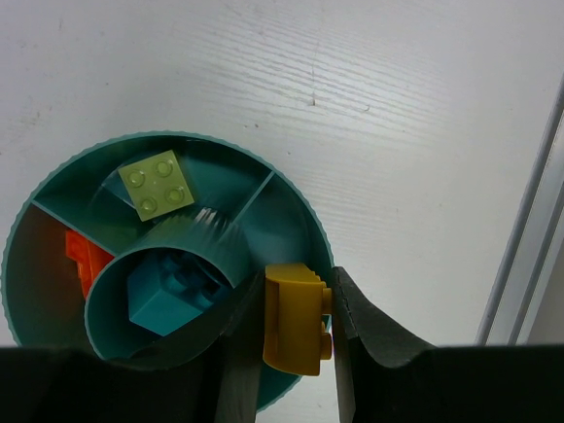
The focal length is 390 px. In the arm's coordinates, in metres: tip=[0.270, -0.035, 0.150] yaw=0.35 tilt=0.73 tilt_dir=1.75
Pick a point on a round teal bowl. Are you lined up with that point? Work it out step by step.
Round teal bowl: at (260, 224)
Going straight down, the gripper lands at: (299, 277)
Offset right in the picture: about -0.014 m
Offset up in the picture: about 0.011 m
Picture right, in the arm's axes = (cos(yaw), sin(yaw)) = (cos(0.35), sin(0.35)) = (0.939, 0.343)
Picture up, in the arm's axes = (-sin(yaw), cos(yaw)) = (-0.343, 0.939)
Move = offset right * picture right + offset up * picture up = -0.014 * (0.939, 0.343) + 0.011 * (-0.343, 0.939) = (-0.017, 0.006) m
New position = tip + move = (0.270, -0.035) + (-0.017, 0.006) = (0.253, -0.029) m
Distance to move = sqrt((-0.017)^2 + 0.006^2) = 0.018 m
Lined up (within 0.02 m)? 0.018 < 0.02, so yes
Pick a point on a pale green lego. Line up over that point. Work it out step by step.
Pale green lego: at (154, 180)
Going straight down, the gripper lands at: (299, 277)
Offset right in the picture: about -0.071 m
Offset up in the picture: about 0.036 m
Picture right, in the arm's axes = (cos(yaw), sin(yaw)) = (cos(0.35), sin(0.35)) = (0.939, 0.343)
Picture up, in the arm's axes = (-sin(yaw), cos(yaw)) = (-0.343, 0.939)
Move = offset right * picture right + offset up * picture up = -0.071 * (0.939, 0.343) + 0.036 * (-0.343, 0.939) = (-0.079, 0.009) m
New position = tip + move = (0.270, -0.035) + (-0.079, 0.009) = (0.191, -0.026) m
Distance to move = sqrt((-0.079)^2 + 0.009^2) = 0.080 m
Lined up before moving (within 0.02 m)? 0.080 >= 0.02, so no
